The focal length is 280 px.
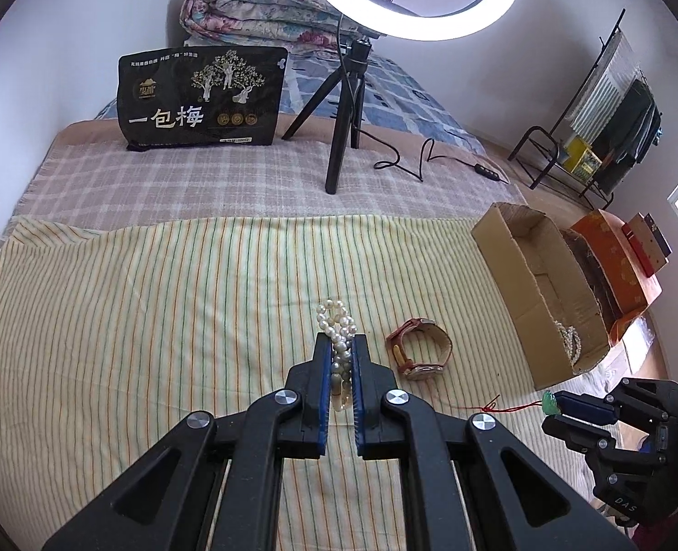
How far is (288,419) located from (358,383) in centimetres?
2.6

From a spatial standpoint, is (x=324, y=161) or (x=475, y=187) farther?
(x=475, y=187)

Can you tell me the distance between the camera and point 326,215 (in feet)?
1.06

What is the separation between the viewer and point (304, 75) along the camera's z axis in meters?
0.64

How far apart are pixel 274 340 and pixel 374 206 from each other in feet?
0.69

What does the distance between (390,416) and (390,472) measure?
0.543 ft

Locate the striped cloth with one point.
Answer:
(155,302)

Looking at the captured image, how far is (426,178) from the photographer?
1.436 ft

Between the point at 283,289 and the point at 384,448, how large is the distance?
199 mm

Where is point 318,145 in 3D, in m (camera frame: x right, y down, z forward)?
(-0.031, -0.198, 0.398)

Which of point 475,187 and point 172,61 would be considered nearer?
point 172,61

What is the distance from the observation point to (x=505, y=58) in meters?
1.15

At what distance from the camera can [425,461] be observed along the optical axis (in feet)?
0.17

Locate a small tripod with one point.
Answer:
[342, 119]

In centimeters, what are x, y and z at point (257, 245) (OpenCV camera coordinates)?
(-8.1, -3.0, 27.1)

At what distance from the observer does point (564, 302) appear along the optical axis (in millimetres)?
356

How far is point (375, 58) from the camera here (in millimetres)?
1085

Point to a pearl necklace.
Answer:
(338, 334)

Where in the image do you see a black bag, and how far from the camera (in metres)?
[200, 103], 0.288 metres

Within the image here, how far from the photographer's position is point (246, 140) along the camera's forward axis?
350 mm

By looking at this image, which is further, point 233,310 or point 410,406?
point 233,310
